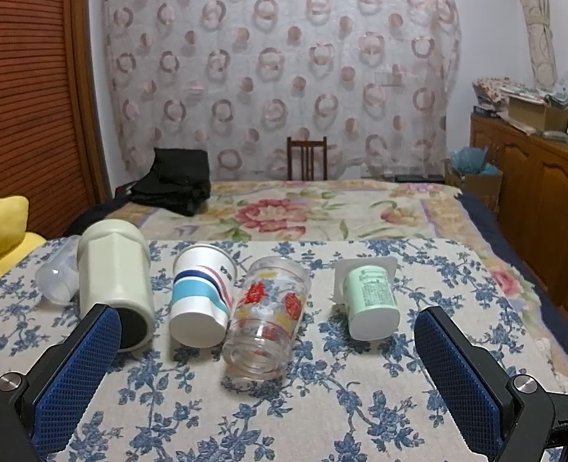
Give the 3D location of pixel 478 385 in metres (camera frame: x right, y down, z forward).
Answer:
(0.047, 0.038, 0.069)

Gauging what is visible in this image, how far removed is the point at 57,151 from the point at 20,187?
247mm

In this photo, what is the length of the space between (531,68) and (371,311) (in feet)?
7.816

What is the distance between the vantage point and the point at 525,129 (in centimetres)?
137.9

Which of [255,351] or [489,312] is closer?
[255,351]

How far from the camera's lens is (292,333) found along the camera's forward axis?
28.3cm

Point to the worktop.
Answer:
[221, 456]

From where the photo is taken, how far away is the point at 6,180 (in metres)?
0.829

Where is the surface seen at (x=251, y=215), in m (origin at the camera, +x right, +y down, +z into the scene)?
(-0.118, -0.056, 1.264)

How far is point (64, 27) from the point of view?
3.261ft

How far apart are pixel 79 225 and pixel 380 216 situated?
1.038 metres

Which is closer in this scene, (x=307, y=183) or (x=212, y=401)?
(x=212, y=401)

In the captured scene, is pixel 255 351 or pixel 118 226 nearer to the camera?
pixel 255 351

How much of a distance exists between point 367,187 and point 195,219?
2.345ft

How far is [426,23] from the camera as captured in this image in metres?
1.716

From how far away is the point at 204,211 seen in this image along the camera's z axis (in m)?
1.310

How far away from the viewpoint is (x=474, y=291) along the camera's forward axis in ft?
1.180

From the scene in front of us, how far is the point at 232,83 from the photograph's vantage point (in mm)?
1993
